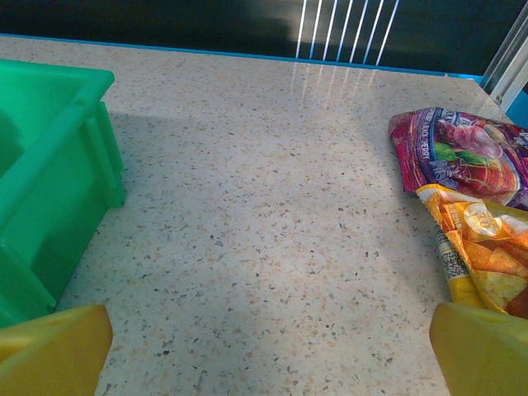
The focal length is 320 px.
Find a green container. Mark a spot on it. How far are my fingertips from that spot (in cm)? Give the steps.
Where the fingertips would meet: pixel (270, 321), depth ≈ 9.3 cm
Green container: pixel (61, 165), depth ≈ 14.9 cm
Forward = object depth − fingertip depth = 14.9 − 9.3 = 5.6 cm
Right of the fingertips ≈ -9.6 cm
Down from the fingertips ≈ -5.1 cm
Distance = √(forward² + right² + down²) = √(5.6² + (-9.6)² + (-5.1)²) = 12.2 cm
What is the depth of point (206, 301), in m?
0.177
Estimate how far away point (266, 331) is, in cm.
16.8
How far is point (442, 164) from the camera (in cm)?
23.2
